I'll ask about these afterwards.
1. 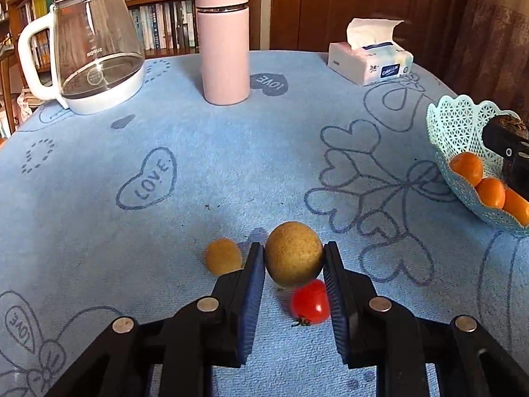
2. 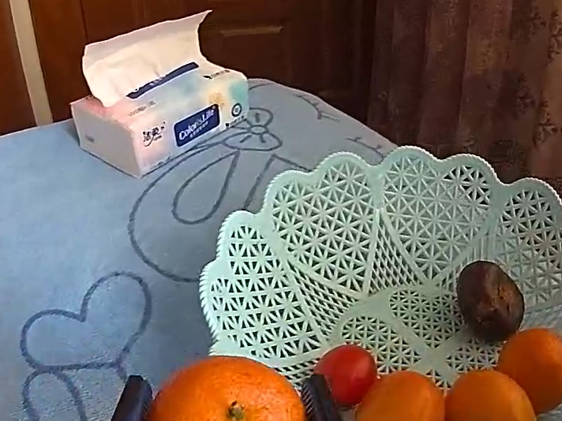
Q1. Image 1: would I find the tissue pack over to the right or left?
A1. Right

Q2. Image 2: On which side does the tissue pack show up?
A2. Left

